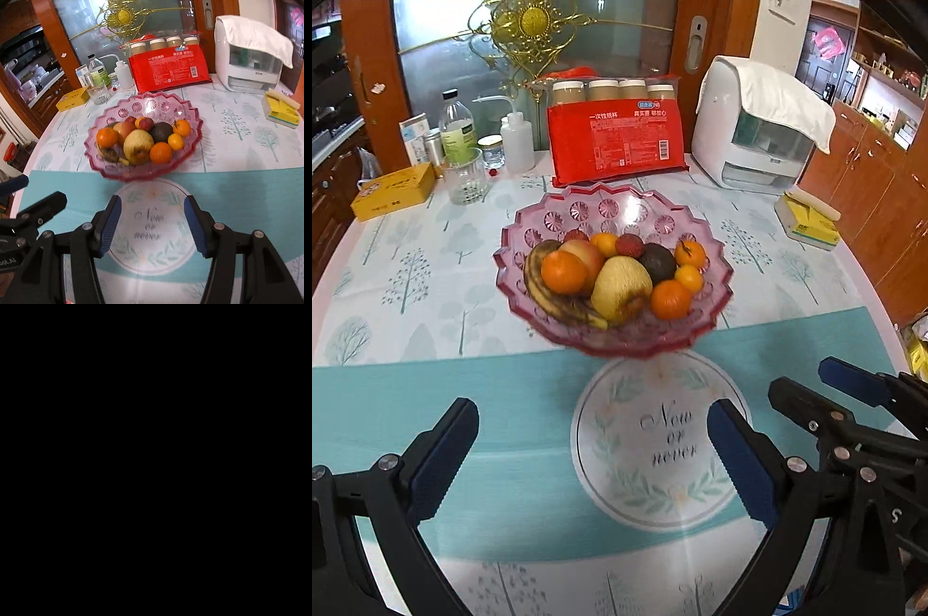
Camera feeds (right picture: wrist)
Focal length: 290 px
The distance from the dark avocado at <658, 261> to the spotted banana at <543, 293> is 0.141 meters.
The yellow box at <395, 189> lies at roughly 0.443 meters from the camera.
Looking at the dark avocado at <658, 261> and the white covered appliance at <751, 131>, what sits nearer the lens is the dark avocado.
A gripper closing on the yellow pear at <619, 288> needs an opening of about 0.069 meters.
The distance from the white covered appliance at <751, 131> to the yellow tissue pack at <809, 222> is 0.209 meters.
